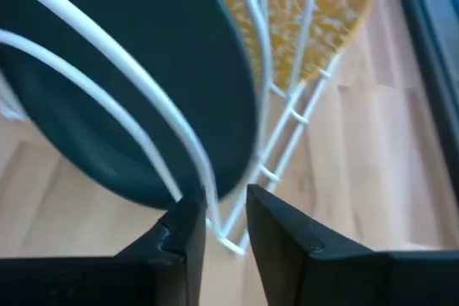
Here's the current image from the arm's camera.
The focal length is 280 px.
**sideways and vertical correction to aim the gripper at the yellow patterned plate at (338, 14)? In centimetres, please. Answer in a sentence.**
The sideways and vertical offset from the gripper's axis to the yellow patterned plate is 9.0 centimeters to the right and 8.0 centimeters up.

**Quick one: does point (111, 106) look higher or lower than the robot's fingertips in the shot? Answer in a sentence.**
In the shot, point (111, 106) appears higher than the robot's fingertips.

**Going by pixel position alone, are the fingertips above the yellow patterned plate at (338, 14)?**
No.

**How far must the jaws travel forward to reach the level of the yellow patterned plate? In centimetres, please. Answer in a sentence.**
The forward distance from the fingertips along the gripper's pointing direction to the yellow patterned plate is 14.1 centimeters.

